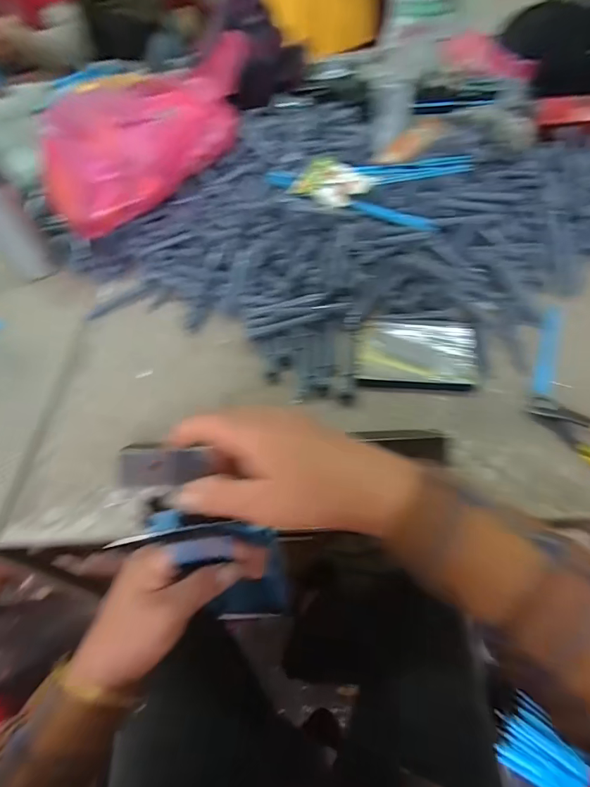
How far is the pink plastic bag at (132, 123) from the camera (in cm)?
58.0
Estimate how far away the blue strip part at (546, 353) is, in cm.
45.6
